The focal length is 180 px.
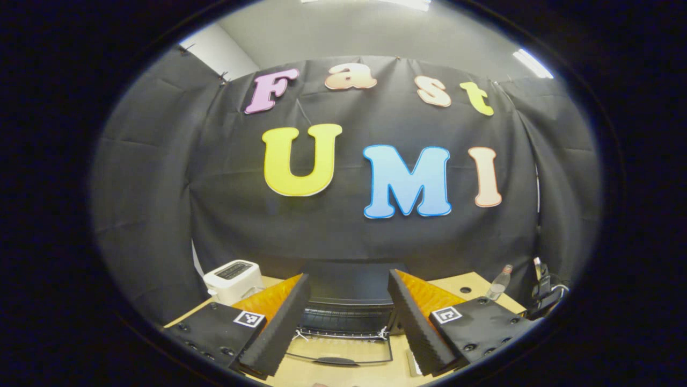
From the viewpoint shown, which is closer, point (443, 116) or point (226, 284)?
point (226, 284)

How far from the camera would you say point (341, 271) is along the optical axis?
483 mm

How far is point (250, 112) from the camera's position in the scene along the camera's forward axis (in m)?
0.709

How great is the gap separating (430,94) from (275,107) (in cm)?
77.3

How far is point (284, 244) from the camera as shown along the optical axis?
0.690 metres

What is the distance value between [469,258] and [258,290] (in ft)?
3.053

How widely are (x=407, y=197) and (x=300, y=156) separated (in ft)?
1.544

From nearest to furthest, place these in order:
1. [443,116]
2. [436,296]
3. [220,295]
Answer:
1. [436,296]
2. [220,295]
3. [443,116]

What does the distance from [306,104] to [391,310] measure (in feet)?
3.052

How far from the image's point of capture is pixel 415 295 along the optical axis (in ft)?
0.297

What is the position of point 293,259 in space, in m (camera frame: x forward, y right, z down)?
(0.697, -0.224, 0.314)

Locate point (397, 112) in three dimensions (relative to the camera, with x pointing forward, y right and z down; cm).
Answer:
(64.0, 23.6, -42.2)

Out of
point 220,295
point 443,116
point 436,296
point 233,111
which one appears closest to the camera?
point 436,296

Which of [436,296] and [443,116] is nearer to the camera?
[436,296]

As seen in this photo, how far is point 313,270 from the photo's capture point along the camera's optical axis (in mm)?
489

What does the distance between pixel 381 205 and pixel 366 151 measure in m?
0.248

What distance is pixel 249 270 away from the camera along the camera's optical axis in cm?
49.1

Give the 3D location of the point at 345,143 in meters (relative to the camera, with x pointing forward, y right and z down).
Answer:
(0.660, 0.007, -0.249)

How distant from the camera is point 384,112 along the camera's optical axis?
25.42 inches

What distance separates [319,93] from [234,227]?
0.840 m

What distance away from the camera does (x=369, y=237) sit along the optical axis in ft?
2.143

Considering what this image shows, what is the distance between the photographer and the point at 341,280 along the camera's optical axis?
16.68 inches

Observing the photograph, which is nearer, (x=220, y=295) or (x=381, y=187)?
(x=220, y=295)
